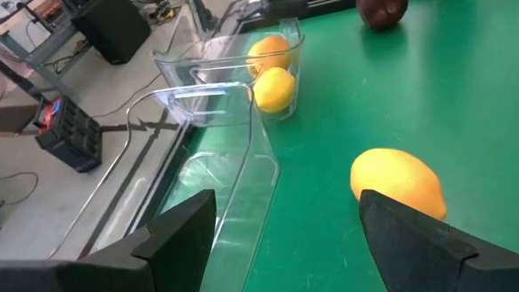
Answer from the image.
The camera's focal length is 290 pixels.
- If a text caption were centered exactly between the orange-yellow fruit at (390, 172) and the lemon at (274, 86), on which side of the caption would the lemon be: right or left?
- left
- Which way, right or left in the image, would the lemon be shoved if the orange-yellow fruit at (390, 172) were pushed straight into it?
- left
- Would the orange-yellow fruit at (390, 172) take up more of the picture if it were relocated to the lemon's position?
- no
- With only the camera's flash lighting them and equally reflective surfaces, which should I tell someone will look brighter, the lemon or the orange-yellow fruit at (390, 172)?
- the orange-yellow fruit
